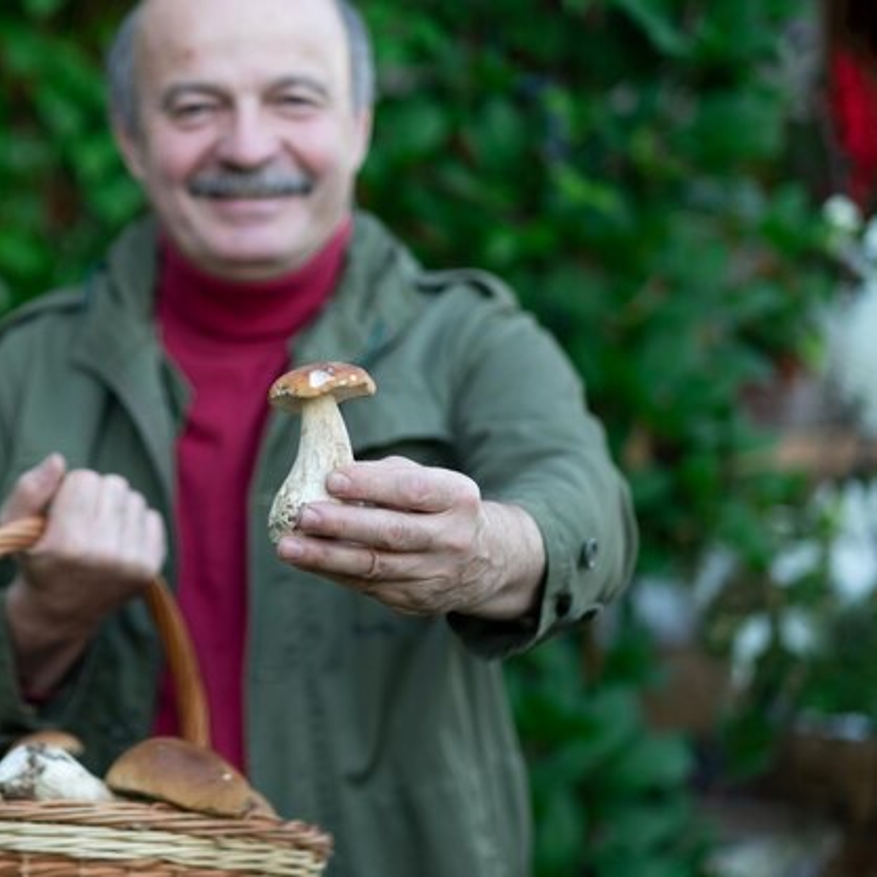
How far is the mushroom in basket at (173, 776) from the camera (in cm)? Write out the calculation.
Endpoints: (112, 764), (258, 800)
Real span: about 7.7 cm
Apparent span = sqrt((258 - 112)^2 + (800 - 764)^2) = 150 px
Focal length: about 3310 px
Depth = focal length * real span / apparent span = 3310 * 7.7 / 150 = 169.9 cm
